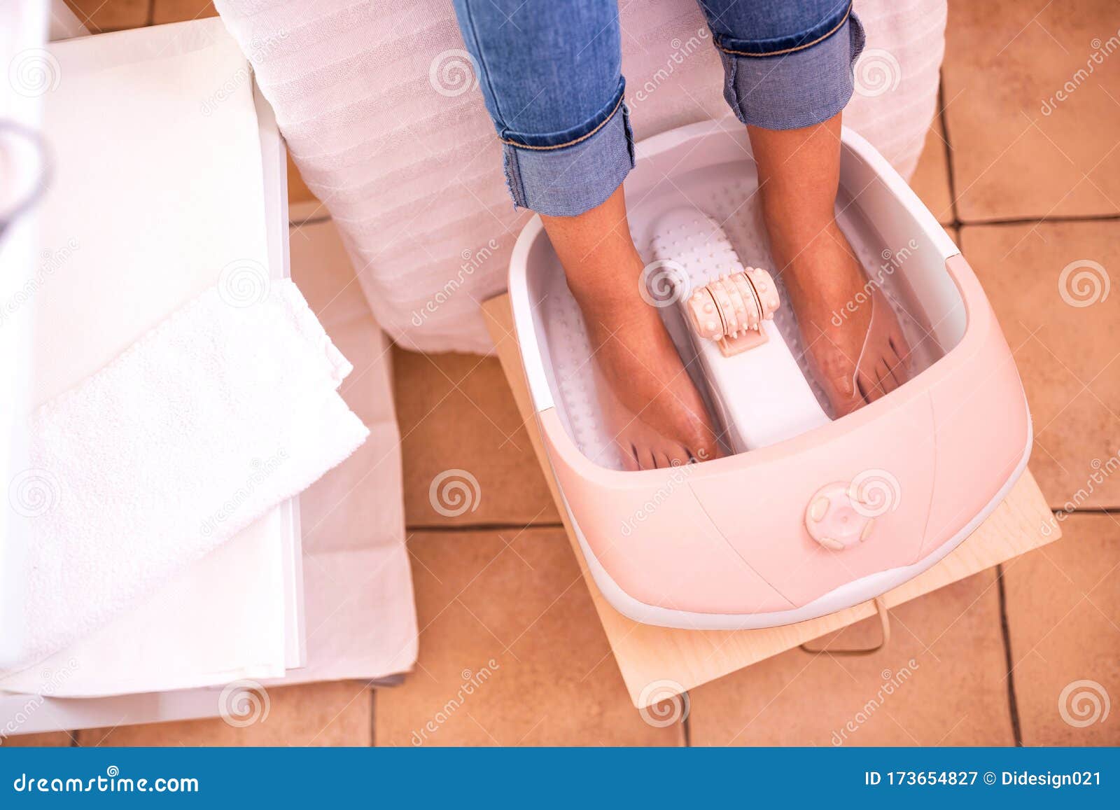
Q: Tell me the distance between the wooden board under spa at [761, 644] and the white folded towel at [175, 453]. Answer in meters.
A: About 0.548m, straight-line.
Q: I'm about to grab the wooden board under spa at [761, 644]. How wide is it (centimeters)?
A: I'd say 41.1cm.
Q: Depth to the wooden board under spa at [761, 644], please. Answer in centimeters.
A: Roughly 98.5cm.
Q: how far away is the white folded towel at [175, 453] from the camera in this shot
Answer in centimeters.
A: I'd estimate 77.6cm.
